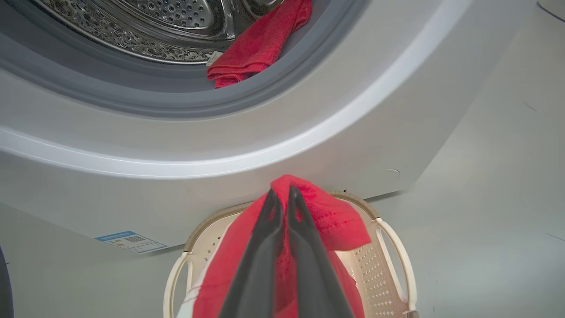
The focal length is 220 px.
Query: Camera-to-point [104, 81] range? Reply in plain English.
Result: Close to 0.205 m.
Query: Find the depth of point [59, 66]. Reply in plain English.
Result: 0.187 m or so.
